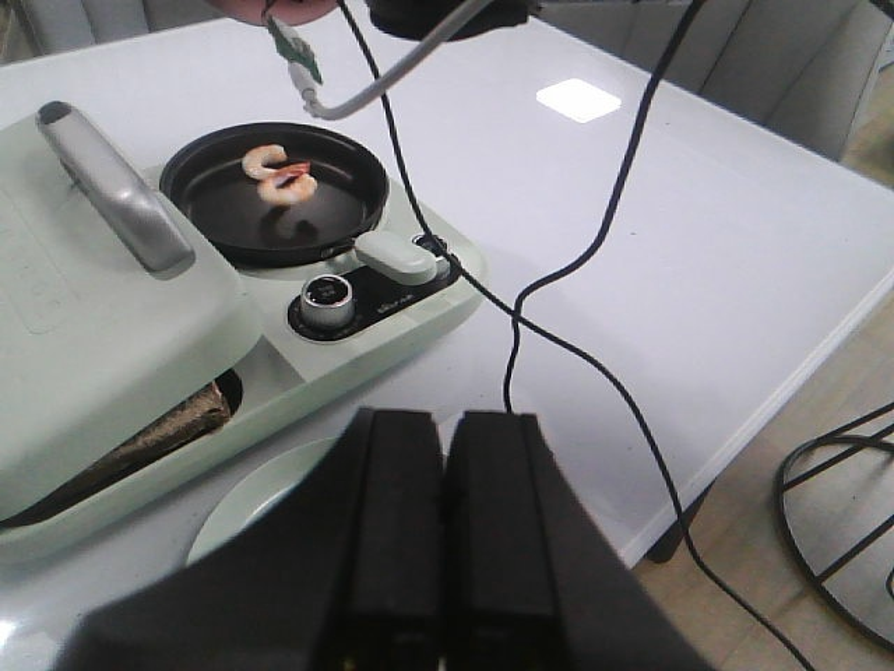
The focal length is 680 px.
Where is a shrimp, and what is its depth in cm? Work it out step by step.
Location: (266, 154)
Endpoints: (244, 171), (284, 151)
Size in pixels = sqrt((284 - 244)^2 + (171 - 151)^2) = 45 px
True size: about 3.7 cm
Distance from the camera = focal length * true size / size in pixels = 680 * 3.7 / 45 = 55.9 cm
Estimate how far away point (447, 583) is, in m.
0.078
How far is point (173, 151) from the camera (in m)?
0.662
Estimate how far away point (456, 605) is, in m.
0.073
